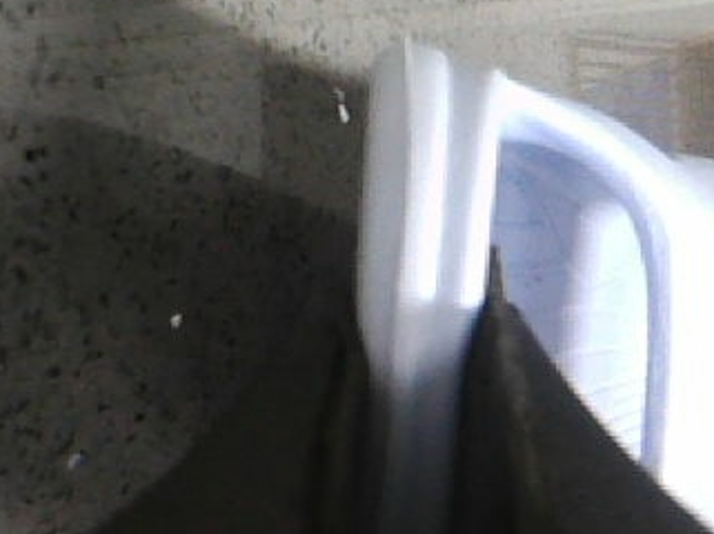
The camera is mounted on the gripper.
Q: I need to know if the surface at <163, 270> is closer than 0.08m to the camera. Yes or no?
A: no
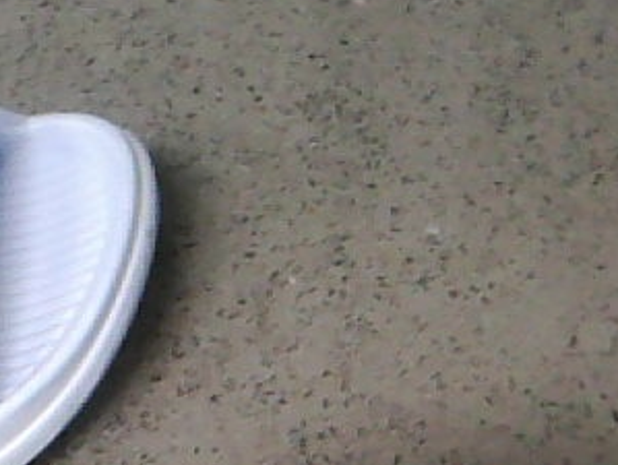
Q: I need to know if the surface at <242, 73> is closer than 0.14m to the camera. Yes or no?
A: no
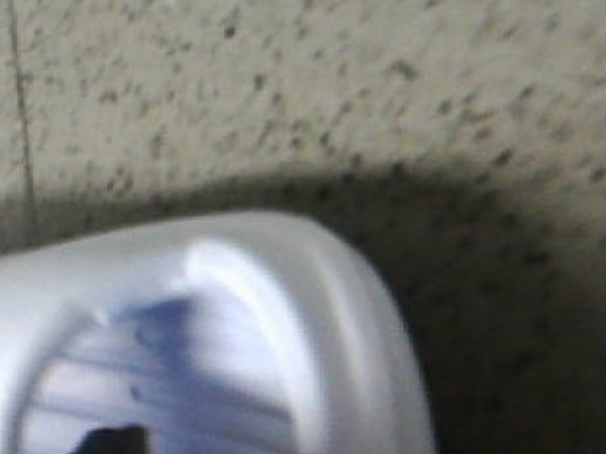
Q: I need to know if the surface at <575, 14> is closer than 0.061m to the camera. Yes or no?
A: no
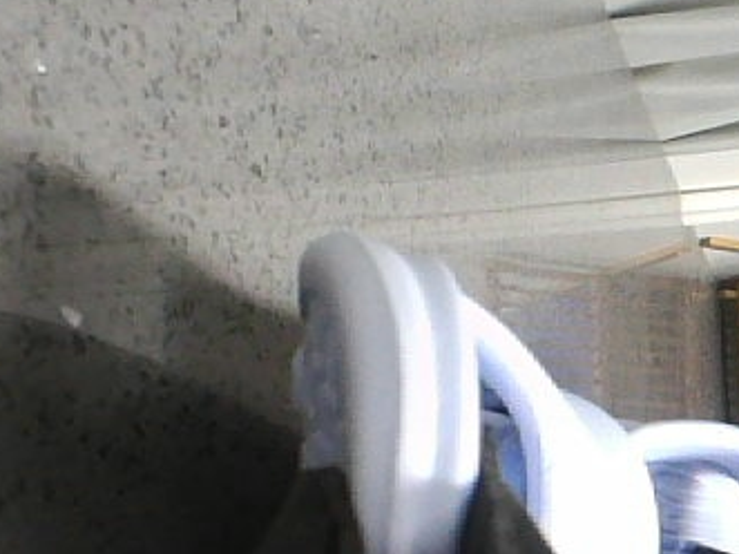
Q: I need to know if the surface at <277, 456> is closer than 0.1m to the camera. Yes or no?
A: no
